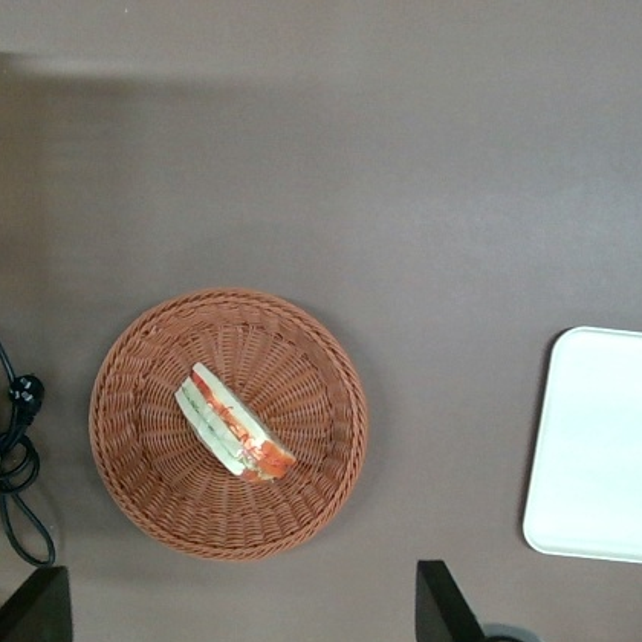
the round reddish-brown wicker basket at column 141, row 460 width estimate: 292 mm
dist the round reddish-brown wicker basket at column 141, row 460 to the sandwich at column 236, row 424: 160 mm
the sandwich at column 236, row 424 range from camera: 570 mm
